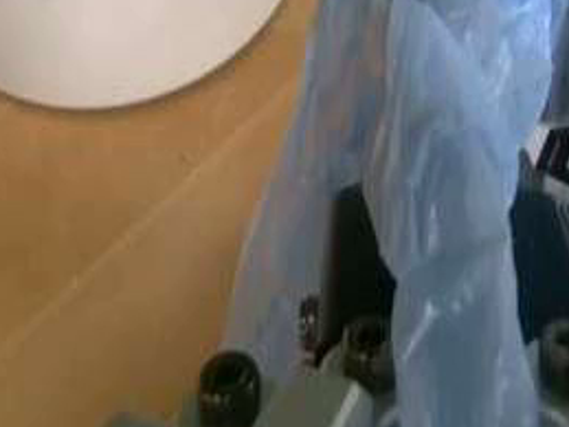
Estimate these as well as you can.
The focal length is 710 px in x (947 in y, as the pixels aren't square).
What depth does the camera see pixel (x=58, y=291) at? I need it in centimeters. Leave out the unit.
51.7

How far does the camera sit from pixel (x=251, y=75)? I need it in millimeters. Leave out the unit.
589

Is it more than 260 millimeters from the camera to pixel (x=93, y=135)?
yes

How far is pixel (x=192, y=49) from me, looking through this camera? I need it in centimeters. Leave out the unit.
55.5

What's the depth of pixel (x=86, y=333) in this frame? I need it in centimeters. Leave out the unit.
50.3

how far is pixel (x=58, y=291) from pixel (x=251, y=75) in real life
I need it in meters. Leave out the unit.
0.194

